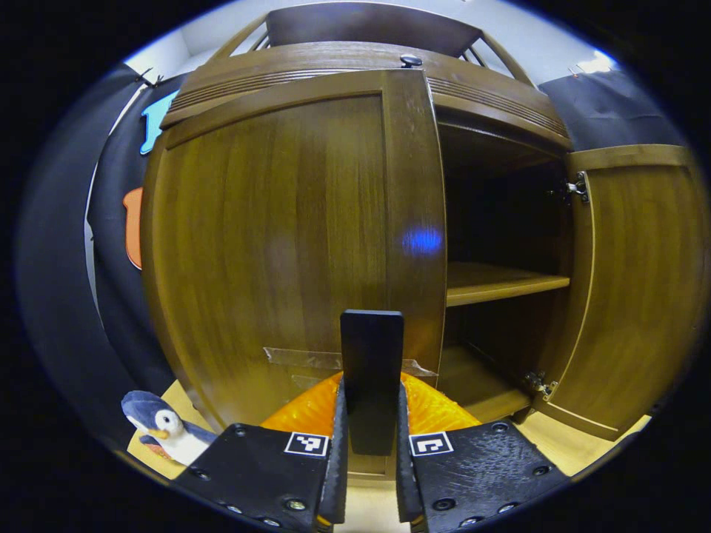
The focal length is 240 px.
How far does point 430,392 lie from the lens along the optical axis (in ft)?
0.33

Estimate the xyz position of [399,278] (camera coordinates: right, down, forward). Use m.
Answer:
(0.027, 0.008, 0.141)

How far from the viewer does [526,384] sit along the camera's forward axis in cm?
29.0

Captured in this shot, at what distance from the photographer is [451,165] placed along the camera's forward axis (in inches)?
13.90

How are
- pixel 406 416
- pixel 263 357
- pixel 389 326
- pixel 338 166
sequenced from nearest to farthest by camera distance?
pixel 406 416
pixel 389 326
pixel 338 166
pixel 263 357

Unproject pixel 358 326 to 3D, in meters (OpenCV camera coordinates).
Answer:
(0.001, 0.034, 0.115)

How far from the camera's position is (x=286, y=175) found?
139mm

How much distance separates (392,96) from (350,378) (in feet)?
0.67

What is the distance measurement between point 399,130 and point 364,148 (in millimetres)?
26

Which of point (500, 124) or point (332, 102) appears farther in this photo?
point (500, 124)

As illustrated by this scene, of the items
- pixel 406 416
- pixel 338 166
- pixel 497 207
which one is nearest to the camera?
pixel 406 416

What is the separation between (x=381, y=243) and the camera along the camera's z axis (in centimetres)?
14.1

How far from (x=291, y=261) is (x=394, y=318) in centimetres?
8.0

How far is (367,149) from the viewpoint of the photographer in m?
0.13

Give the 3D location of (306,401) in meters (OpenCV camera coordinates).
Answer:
(-0.026, 0.077, 0.101)

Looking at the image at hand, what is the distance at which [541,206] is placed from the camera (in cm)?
27.5

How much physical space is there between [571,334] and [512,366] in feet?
0.55

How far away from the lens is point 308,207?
142 millimetres

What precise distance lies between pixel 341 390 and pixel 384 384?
25mm

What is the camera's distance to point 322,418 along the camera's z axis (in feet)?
0.28

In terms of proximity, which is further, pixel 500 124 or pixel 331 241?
pixel 500 124

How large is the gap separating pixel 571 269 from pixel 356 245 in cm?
30.7

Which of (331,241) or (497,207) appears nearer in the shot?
(331,241)
